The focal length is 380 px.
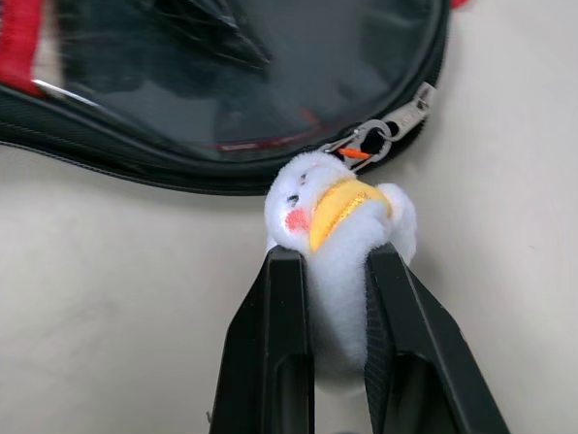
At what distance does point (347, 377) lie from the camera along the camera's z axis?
7.9 cm

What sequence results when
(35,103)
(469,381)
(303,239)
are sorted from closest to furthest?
(469,381), (303,239), (35,103)

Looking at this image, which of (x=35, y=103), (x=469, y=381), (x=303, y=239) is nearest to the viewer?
(x=469, y=381)

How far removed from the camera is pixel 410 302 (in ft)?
0.218

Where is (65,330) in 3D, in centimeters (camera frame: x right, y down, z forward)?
(-7.4, 3.8, 12.7)

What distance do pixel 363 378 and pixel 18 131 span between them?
12.9cm

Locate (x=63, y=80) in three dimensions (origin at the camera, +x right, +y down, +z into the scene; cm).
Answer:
(-7.1, -4.3, 12.0)

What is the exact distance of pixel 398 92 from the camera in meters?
0.142

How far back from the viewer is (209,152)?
0.405ft

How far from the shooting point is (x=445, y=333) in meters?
0.064

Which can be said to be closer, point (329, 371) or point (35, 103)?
point (329, 371)

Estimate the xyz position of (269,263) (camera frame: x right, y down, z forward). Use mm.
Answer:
(-4, 9, 77)

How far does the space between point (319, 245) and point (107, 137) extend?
83mm

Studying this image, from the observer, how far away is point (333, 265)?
0.251 ft

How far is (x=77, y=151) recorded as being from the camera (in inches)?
5.02

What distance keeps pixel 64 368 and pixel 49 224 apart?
49 mm

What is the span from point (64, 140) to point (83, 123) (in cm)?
1.1

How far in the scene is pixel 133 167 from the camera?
0.417 feet

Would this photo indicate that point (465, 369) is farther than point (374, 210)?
No

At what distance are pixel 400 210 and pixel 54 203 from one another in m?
0.118

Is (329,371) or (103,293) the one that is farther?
(103,293)

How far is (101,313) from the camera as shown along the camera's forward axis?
5.10 inches
